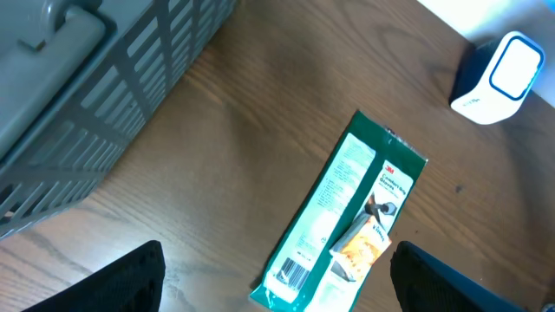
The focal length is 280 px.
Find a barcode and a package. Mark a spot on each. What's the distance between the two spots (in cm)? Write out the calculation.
Barcode: at (291, 276), depth ≈ 36.0 cm
Package: at (362, 185), depth ≈ 40.4 cm
Difference across the image ≈ 15.3 cm
Depth difference = 40.4 - 36.0 = 4.4 cm
Total distance = √(difference across the image² + depth difference²) = √(15.3² + 4.4²) = 15.9 cm
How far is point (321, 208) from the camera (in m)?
0.382
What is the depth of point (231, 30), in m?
0.389
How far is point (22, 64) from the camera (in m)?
0.100
